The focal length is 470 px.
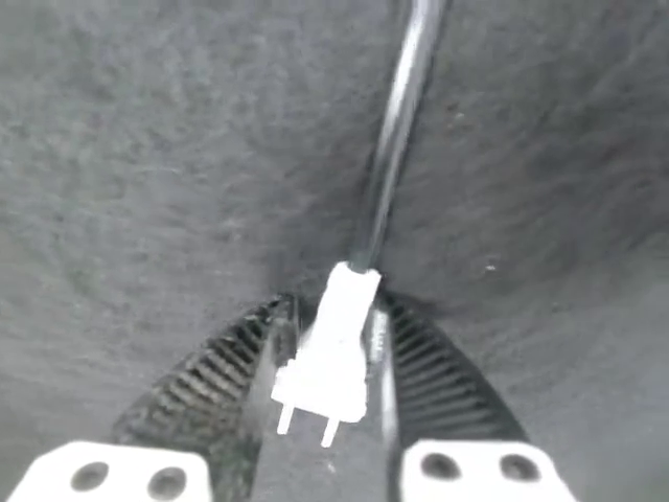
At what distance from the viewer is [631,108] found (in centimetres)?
8.8

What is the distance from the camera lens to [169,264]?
109mm

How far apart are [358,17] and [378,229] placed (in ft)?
0.137

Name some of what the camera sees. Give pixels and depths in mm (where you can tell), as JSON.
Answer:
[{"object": "white two-prong plug", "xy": [329, 361], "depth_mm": 112}, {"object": "black cord", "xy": [397, 126]}]

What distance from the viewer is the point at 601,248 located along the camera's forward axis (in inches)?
4.15

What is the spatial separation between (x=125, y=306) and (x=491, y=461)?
0.088 metres

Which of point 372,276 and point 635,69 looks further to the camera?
point 372,276

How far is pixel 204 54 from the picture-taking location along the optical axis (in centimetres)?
8.3

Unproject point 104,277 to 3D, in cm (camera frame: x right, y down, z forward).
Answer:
(-5.2, 0.8, 11.1)

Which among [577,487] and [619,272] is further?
[577,487]

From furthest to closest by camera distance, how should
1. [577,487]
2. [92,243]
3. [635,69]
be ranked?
[577,487], [92,243], [635,69]

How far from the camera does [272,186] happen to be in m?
0.097

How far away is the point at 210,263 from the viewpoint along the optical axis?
4.27 inches

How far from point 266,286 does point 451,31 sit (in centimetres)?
6.6

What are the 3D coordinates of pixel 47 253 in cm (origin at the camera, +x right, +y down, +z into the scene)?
(-6.3, 0.2, 10.7)

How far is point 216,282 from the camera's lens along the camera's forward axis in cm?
11.1

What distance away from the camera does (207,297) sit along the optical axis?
11.4 centimetres
